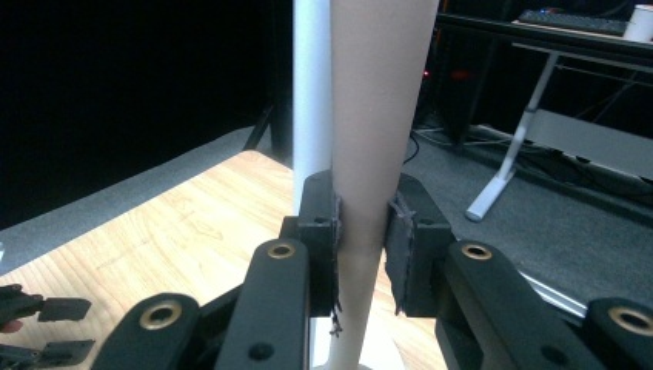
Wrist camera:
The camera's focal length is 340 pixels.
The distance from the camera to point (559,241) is four feet.
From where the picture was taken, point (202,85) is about five feet away.
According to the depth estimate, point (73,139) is four feet from the camera.
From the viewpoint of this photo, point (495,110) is six feet away.
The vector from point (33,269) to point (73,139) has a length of three feet.
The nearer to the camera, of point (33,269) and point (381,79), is point (381,79).
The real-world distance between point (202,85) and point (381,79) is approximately five feet.
